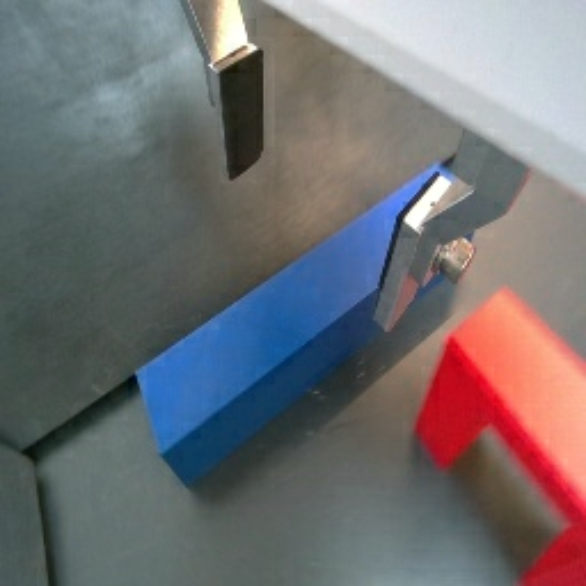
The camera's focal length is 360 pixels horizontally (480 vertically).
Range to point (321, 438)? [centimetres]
About 19.0 centimetres from the camera.
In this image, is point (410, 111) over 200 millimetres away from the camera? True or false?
true
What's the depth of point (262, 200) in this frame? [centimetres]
Looks like 22.8 centimetres.
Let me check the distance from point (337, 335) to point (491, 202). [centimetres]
I'd say 10.4 centimetres.
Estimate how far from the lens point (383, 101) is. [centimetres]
Approximately 25.5 centimetres.
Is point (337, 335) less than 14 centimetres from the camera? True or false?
false
